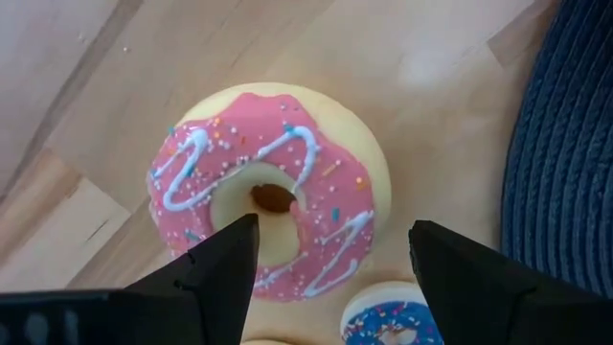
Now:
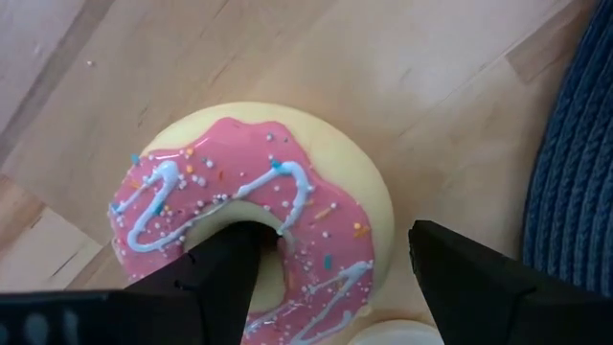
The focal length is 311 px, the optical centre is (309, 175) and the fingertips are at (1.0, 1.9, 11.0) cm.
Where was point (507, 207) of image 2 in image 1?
[488, 175]
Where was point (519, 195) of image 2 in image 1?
[499, 165]
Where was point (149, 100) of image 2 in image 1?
[176, 81]
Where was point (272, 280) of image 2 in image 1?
[288, 235]
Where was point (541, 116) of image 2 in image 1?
[517, 95]
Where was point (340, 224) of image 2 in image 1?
[344, 179]
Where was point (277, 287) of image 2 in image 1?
[292, 241]
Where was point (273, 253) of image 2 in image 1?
[287, 212]
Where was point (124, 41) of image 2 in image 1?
[156, 30]
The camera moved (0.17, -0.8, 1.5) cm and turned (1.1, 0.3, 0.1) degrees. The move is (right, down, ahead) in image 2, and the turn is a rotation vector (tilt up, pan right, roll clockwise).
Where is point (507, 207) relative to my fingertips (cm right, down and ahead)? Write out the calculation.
Match in image 1: (488, 175)
Lens distortion: small
Without the rotation = (488, 175) rotated by (-1.1, -0.3, -0.1) degrees = (486, 181)
Disparity in y = 181 − 207 = -26 px
Pixels from centre = 181 − 175 = 6 px
Depth = (focal length × move down − pixels from centre × move ahead) / disparity = (311 × (-0.8) − 6 × 1.5) / (-26) = (-248.8 − 9) / (-26) = -257.8 / (-26) = 9.9 cm
Right of the camera = (x − centre x) × depth / focal length = (507 − 309) × 9.9 / 311 = 6.3 cm
Down from the camera = (y − centre y) × depth / focal length = (207 − 175) × 9.9 / 311 = 1.0 cm
From the fingertips = (right, down, depth) − fingertips = (6.3, 1.0, 9.9) − (1.0, 1.9, 11.0) = (5.3, -0.9, -1.1) cm
If I closed now, would that point be between the fingertips? no
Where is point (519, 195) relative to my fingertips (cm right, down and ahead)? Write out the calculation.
Match in image 1: (499, 165)
Lens distortion: small
Without the rotation = (499, 165) rotated by (-1.1, -0.3, -0.1) degrees = (497, 171)
Disparity in y = 171 − 195 = -24 px
Pixels from centre = 171 − 175 = -4 px
Depth = (focal length × move down − pixels from centre × move ahead) / disparity = (311 × (-0.8) − (-4) × 1.5) / (-24) = (-248.8 − (-6)) / (-24) = -242.8 / (-24) = 10.1 cm
Right of the camera = (x − centre x) × depth / focal length = (519 − 309) × 10.1 / 311 = 6.8 cm
Down from the camera = (y − centre y) × depth / focal length = (195 − 175) × 10.1 / 311 = 0.6 cm
From the fingertips = (right, down, depth) − fingertips = (6.8, 0.6, 10.1) − (1.0, 1.9, 11.0) = (5.8, -1.3, -0.9) cm
If I closed now, would that point be between the fingertips? no
